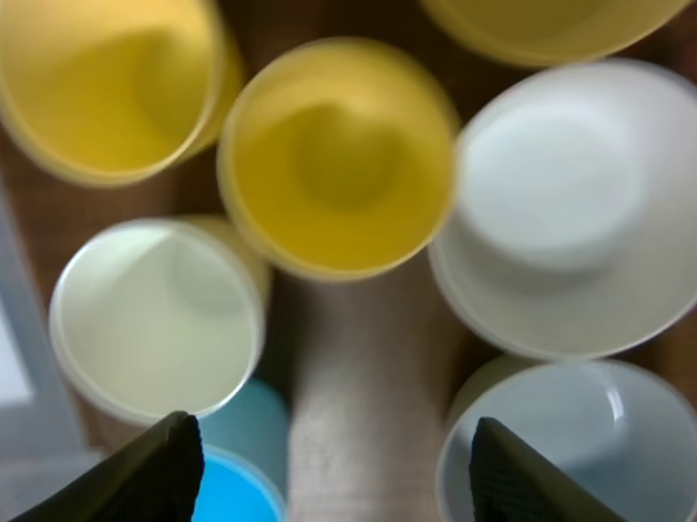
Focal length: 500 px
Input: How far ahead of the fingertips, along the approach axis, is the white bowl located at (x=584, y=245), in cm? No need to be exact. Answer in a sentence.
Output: Counting only the direction the gripper points, the white bowl located at (x=584, y=245) is ahead of the jaw tips by 16cm.
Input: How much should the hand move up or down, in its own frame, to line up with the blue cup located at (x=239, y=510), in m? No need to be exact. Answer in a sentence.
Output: For the arm to point straight at the blue cup located at (x=239, y=510), its up/down shift in the gripper frame is 0.13m down.
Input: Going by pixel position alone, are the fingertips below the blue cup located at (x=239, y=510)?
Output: No.
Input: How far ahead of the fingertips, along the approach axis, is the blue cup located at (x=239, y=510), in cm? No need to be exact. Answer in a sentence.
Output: Counting only the direction the gripper points, the blue cup located at (x=239, y=510) is ahead of the jaw tips by 10cm.
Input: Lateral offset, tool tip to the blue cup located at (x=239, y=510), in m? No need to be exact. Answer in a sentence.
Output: The lateral shift required before the jaws line up with the blue cup located at (x=239, y=510) is 0.04m to the left.
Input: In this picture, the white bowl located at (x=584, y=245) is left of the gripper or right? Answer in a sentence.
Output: For alignment with the white bowl located at (x=584, y=245), the direction of travel is right.
